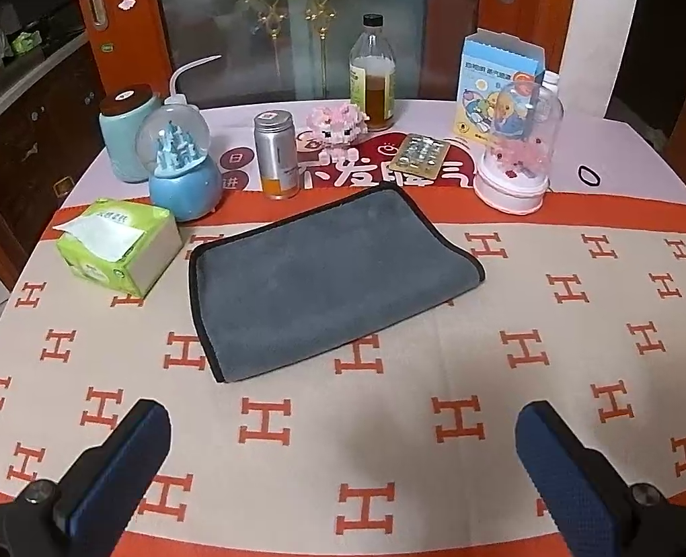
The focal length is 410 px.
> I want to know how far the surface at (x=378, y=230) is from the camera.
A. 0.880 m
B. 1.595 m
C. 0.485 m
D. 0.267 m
C. 0.485 m
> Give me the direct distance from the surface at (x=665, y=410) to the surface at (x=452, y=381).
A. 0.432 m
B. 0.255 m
B. 0.255 m
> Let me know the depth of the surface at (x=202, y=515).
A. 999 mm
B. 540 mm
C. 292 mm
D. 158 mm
C. 292 mm
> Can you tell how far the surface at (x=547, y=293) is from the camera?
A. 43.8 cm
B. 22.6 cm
A. 43.8 cm
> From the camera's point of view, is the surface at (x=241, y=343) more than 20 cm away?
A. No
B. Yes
B. Yes
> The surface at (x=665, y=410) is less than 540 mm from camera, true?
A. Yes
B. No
A. Yes
